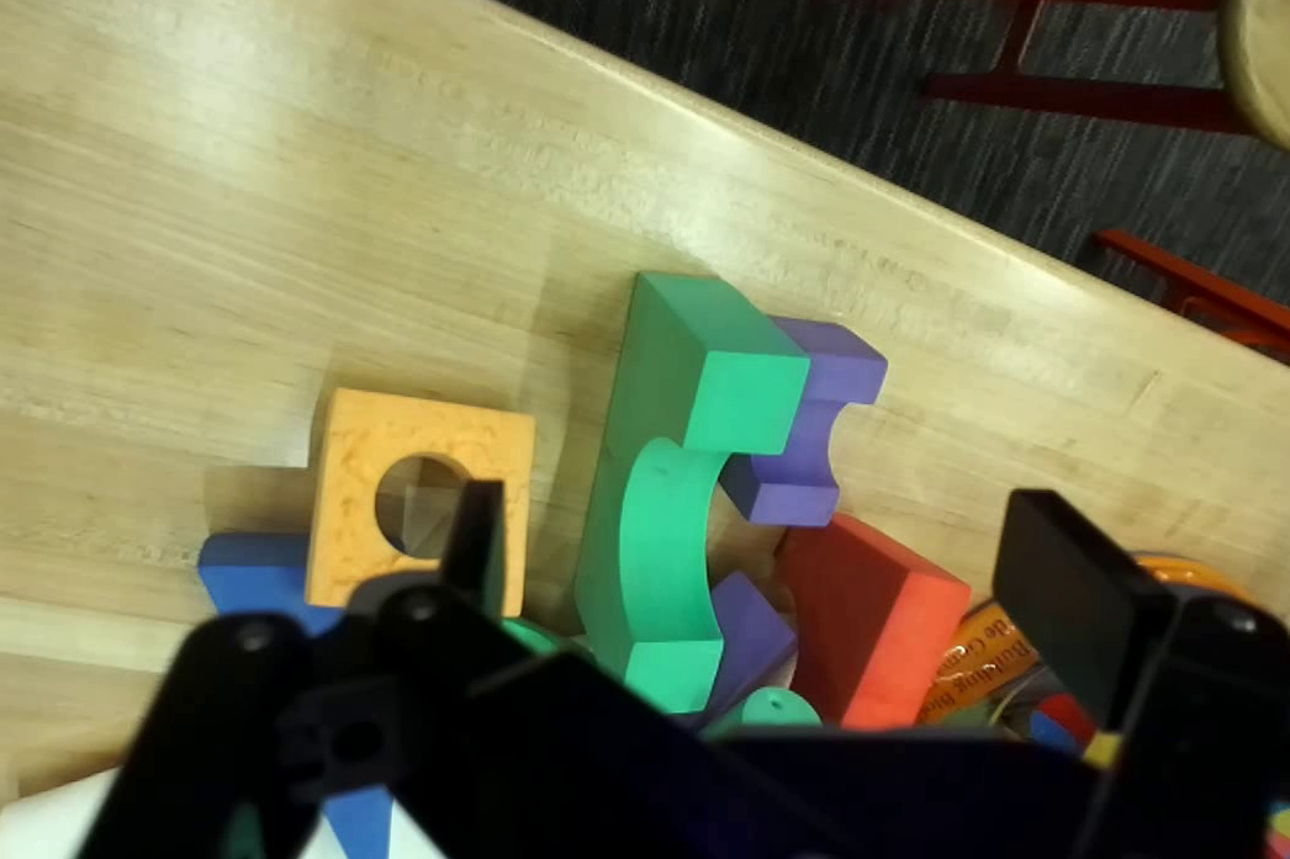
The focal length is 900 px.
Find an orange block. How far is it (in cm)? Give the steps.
Position in the image: (882, 604)
Edge pixels: (795, 599), (938, 665)
Size in the image = sqrt((938 - 795)^2 + (665 - 599)^2) = 157 px
Actual size ≈ 6.4 cm
Depth = focal length * actual size / size in the image = 900 * 6.4 / 157 = 36.7 cm
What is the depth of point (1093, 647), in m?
0.131
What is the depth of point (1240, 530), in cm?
50.5
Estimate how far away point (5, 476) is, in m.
0.324
